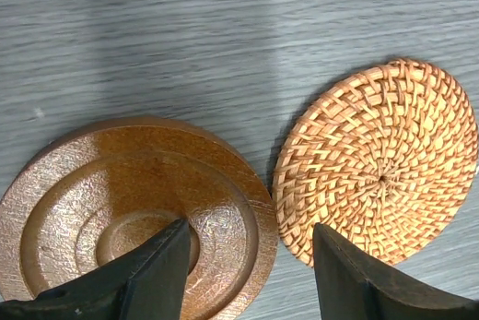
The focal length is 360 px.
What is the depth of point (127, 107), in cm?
12.8
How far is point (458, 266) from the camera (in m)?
0.217
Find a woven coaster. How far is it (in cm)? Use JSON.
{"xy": [377, 162], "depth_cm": 15.8}
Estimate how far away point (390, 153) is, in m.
0.157
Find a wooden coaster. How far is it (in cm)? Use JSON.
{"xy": [109, 184], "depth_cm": 13.0}
